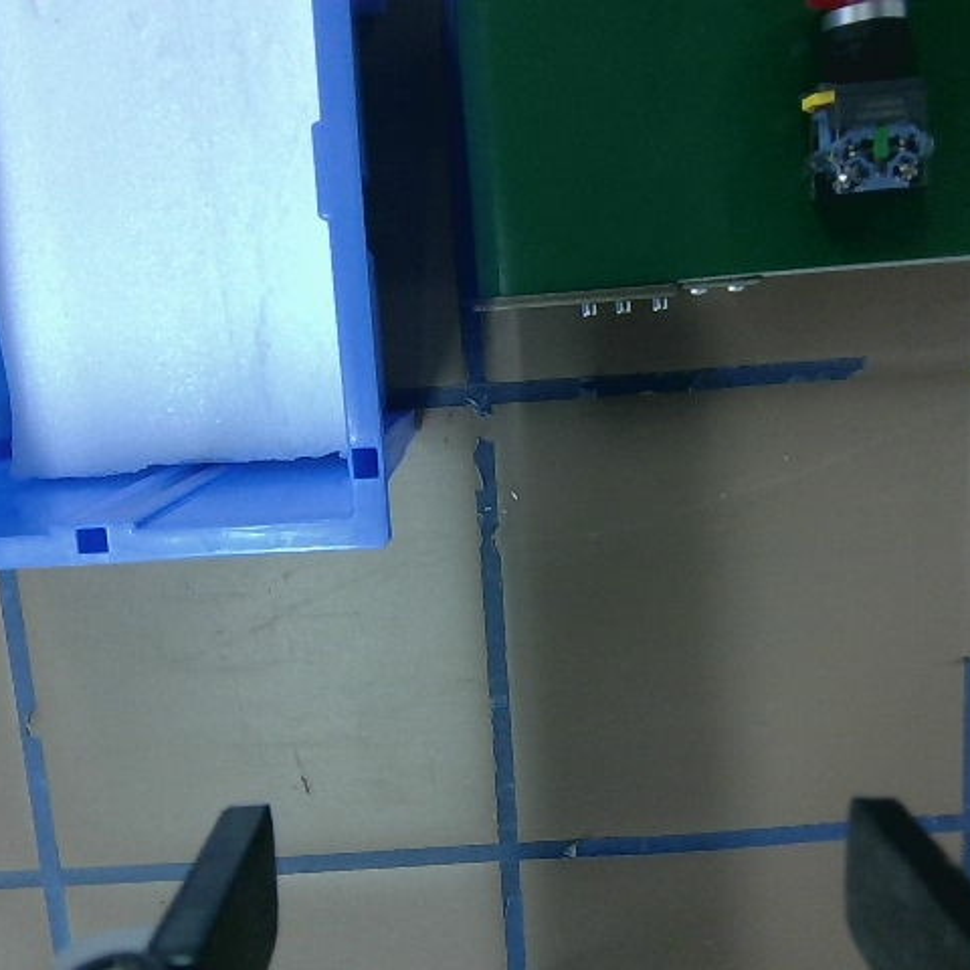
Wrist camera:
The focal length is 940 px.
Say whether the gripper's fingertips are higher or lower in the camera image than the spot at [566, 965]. higher
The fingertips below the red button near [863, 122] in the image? yes
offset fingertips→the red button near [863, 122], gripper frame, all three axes right 0.125 metres; up 0.169 metres; forward 0.201 metres
